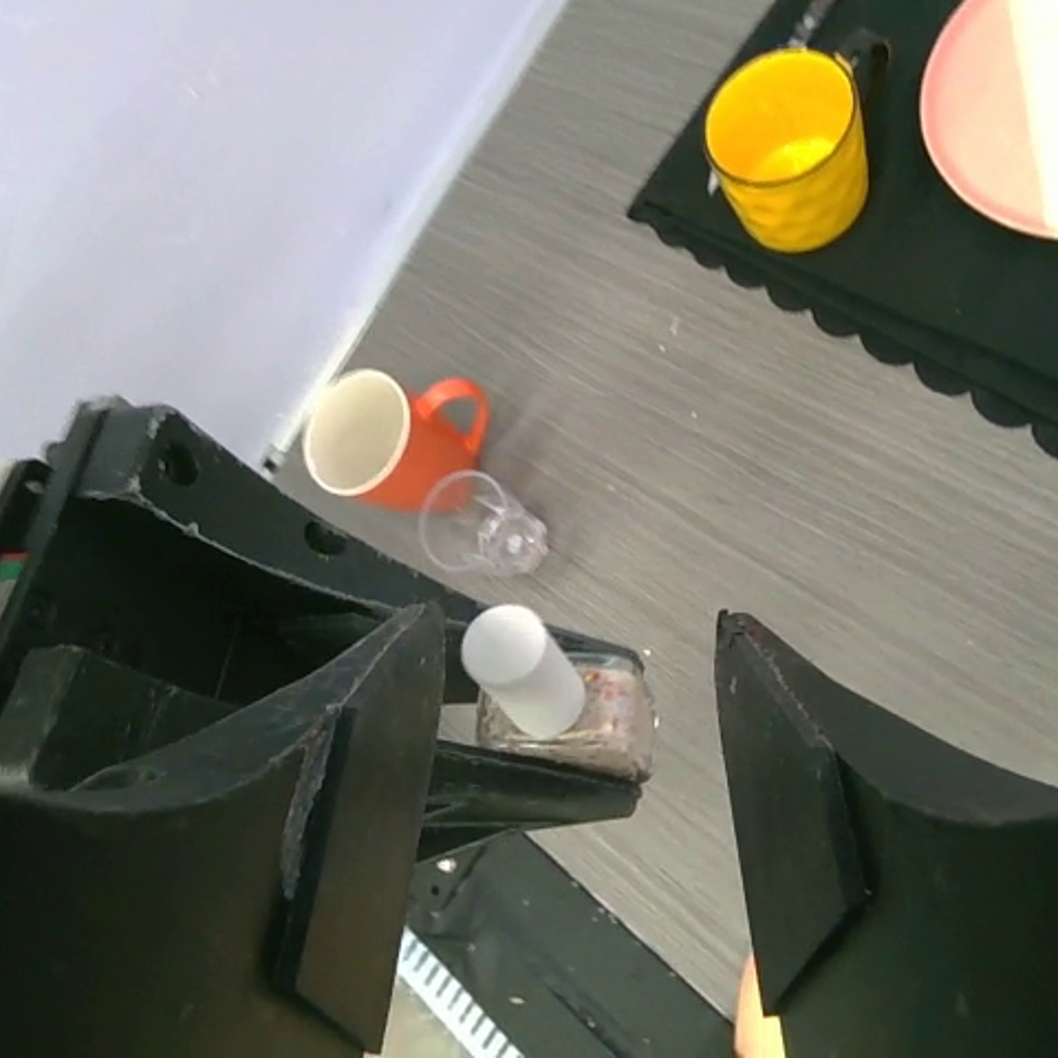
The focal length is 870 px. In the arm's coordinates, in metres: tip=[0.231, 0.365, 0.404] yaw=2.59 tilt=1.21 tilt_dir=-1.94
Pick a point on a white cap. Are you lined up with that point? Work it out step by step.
White cap: at (521, 666)
Going straight down, the gripper lands at: (870, 741)
Error right in the picture ≈ -0.009 m
Error up in the picture ≈ -0.006 m, after correcting for the viewing angle (in raw pixels, the point is above the landing spot)
Picture right, in the arm's axes = (cos(yaw), sin(yaw)) = (cos(2.59), sin(2.59)) = (-0.852, 0.524)
Picture up, in the arm's axes = (-sin(yaw), cos(yaw)) = (-0.524, -0.852)
Move = error right × picture right + error up × picture up = -0.009 × (-0.852, 0.524) + (-0.006) × (-0.524, -0.852) = (0.011, 0.000) m
New position = tip + move = (0.231, 0.365) + (0.011, 0.000) = (0.242, 0.365) m
Length of the move = √(0.011² + 0.000²) = 0.011 m
Lined up (within 0.02 m)? 0.011 < 0.02, so yes
